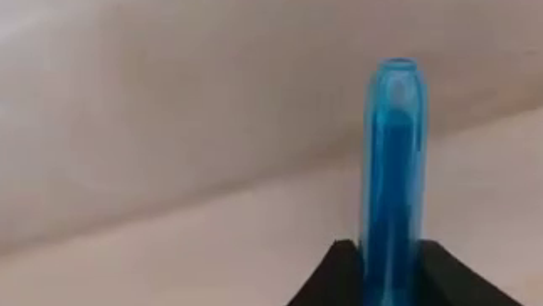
What's the depth of the spot at pixel 439,286 in this frame (cm)?
About 8.0 centimetres from the camera.

Estimate the distance from the camera to the spot at pixel 145,261. I need it in cm.
It's 14.2 centimetres away.

How much farther off is the spot at pixel 459,232 than the spot at pixel 493,2 (cm)?
Roughly 2.6 centimetres.

More than 8 centimetres between the camera and the spot at pixel 106,207?
yes

How far from the camera would you say the spot at pixel 4,263 is (cm)?
Roughly 14.6 centimetres from the viewpoint.

What depth does the camera see the spot at pixel 375,253 at (cm)?
It's roughly 9.6 centimetres from the lens.

How far does the spot at pixel 375,253 sit from the spot at pixel 4,263 (cm)?
10.0 centimetres

